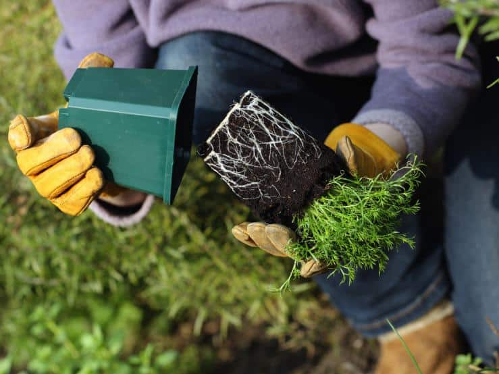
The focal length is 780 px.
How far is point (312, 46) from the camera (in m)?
0.87
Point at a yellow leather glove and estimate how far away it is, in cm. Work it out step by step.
Location: (356, 162)
Endpoints: (263, 250), (378, 138)
Span in the image = √((378 - 263)² + (250 - 138)²) = 161 px
Physical span ≈ 14.5 cm
Distance from the camera = focal length × physical span / span in the image = 780 × 14.5 / 161 = 70.2 cm
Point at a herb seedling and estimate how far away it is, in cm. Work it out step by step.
Location: (309, 189)
Endpoints: (216, 128), (410, 246)
Span in the image = √((410 - 216)² + (246 - 128)²) = 227 px
Physical span ≈ 20.0 cm
Distance from the camera = focal length × physical span / span in the image = 780 × 20.0 / 227 = 68.7 cm
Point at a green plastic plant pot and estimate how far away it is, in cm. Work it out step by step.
Location: (134, 123)
Endpoints: (77, 69), (183, 171)
Span in the image = √((183 - 77)² + (171 - 69)²) = 147 px
Physical span ≈ 13.3 cm
Distance from the camera = focal length × physical span / span in the image = 780 × 13.3 / 147 = 70.6 cm
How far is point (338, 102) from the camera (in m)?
0.98
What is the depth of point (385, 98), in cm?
81.9
